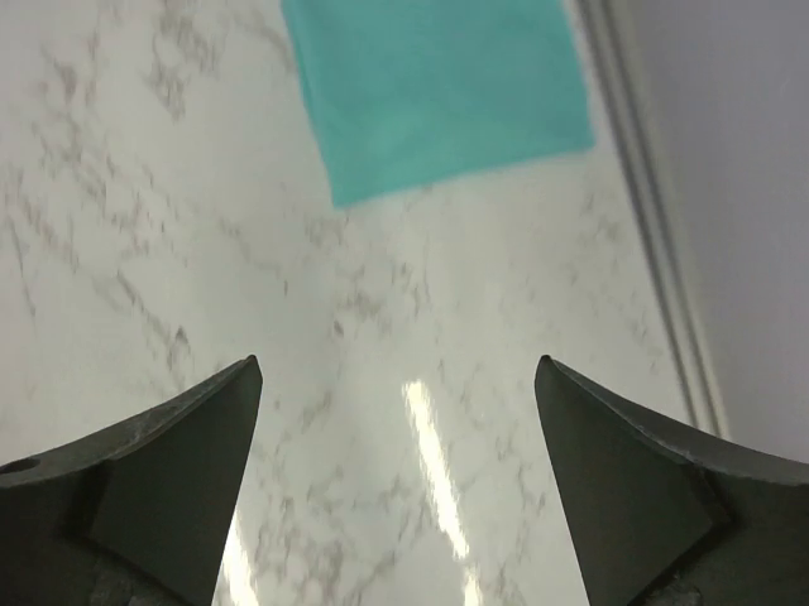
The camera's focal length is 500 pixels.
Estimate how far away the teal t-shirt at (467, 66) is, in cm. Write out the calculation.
True span ≈ 25.0 cm
Edges: (305, 105), (573, 42)
Span in the image = sqrt((573 - 305)^2 + (105 - 42)^2) = 275 px
Distance from the camera = focal length * true span / span in the image = 500 * 25.0 / 275 = 45.5 cm
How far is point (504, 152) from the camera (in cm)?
43.6
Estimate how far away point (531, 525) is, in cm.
41.9
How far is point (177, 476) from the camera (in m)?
0.10
